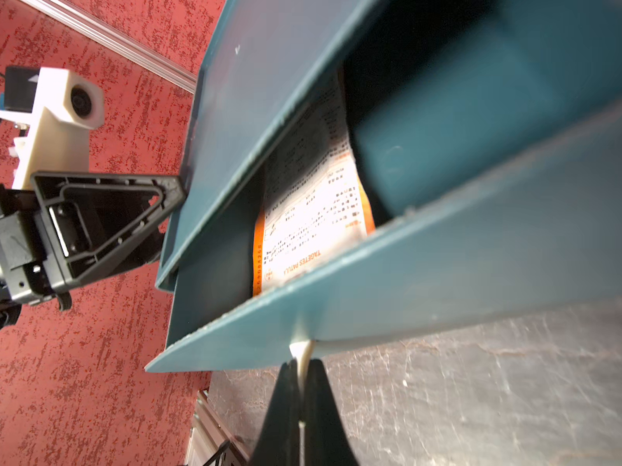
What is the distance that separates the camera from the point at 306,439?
0.205 ft

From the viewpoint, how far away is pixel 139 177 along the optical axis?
163mm

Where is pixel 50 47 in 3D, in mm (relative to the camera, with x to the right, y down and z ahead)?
(-573, -381, 540)

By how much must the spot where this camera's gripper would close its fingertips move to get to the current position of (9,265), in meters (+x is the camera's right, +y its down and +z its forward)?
(-0.171, -0.031, 0.048)

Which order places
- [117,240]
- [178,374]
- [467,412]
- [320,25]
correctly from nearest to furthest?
[320,25] → [117,240] → [467,412] → [178,374]

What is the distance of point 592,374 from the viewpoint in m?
0.169

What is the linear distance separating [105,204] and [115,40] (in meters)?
0.670

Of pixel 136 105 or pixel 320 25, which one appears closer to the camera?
pixel 320 25

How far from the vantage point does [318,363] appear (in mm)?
90

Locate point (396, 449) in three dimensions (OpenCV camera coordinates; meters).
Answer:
(0.078, 0.186, 0.248)

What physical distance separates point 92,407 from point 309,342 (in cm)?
67.1

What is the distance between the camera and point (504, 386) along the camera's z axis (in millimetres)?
199

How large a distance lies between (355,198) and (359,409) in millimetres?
260

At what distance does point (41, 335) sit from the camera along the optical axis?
47.8 cm

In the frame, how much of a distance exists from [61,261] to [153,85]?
2.284ft

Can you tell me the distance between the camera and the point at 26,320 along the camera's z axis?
0.468 meters

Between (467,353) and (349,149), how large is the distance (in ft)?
0.651

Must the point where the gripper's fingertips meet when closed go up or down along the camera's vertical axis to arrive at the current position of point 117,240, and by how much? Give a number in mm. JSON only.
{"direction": "up", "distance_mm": 45}

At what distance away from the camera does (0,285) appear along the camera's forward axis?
6.59 inches

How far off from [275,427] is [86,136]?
0.254m

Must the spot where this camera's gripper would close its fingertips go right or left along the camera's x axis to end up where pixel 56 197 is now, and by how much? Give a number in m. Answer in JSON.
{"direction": "left", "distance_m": 0.151}

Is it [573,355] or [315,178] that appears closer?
[315,178]

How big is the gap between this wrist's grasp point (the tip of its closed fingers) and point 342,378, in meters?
0.246

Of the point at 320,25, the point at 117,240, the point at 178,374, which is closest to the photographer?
the point at 320,25

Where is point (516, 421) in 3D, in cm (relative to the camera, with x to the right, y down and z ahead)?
(14.2, 12.3, 19.1)

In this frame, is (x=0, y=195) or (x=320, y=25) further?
(x=0, y=195)

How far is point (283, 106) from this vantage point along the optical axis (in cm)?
6.6
